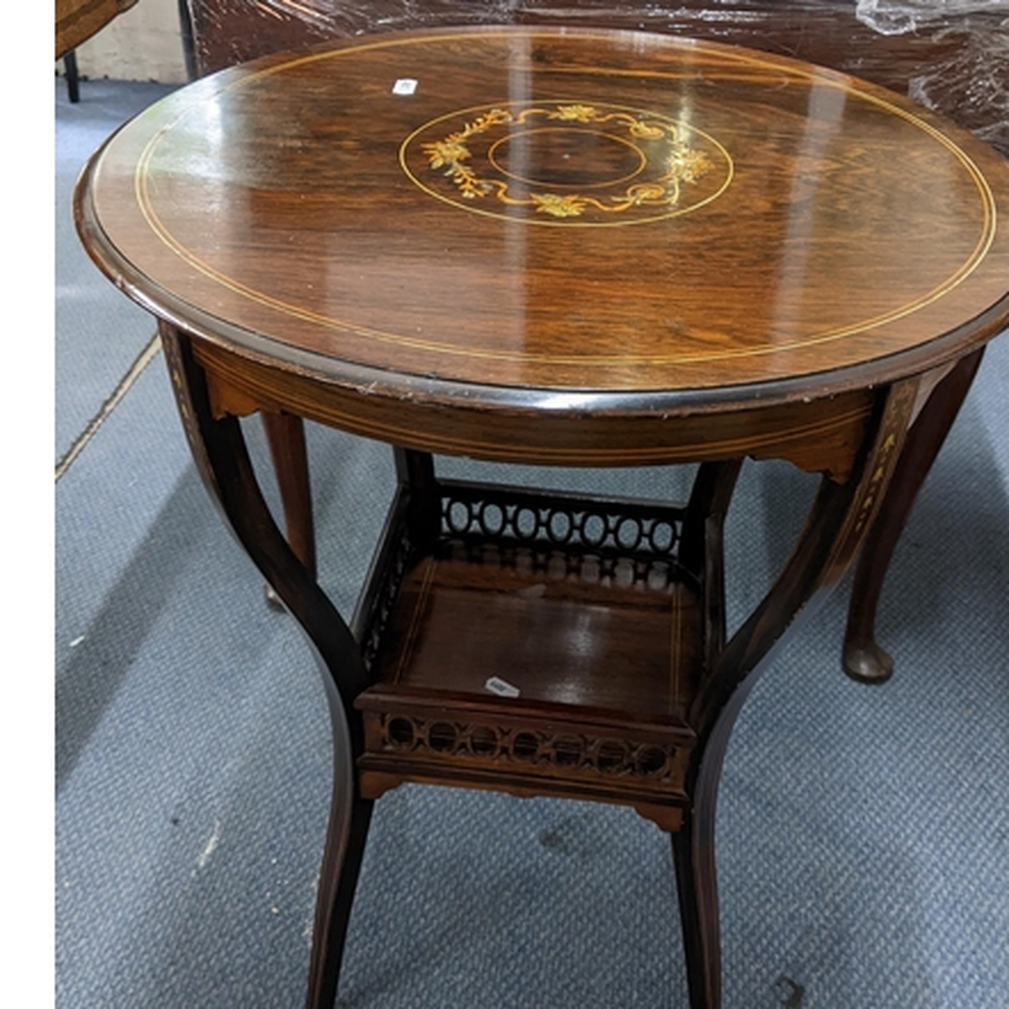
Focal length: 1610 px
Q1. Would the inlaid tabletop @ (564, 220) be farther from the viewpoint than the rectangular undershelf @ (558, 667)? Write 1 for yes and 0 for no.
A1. 0

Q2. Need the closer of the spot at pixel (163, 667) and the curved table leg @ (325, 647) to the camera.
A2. The curved table leg @ (325, 647), by the look of it.

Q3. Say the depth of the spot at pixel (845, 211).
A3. 124.2 cm from the camera.

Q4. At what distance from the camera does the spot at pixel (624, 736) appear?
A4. Roughly 127.8 cm from the viewpoint.

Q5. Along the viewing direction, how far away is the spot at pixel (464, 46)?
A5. That's 155.2 cm.

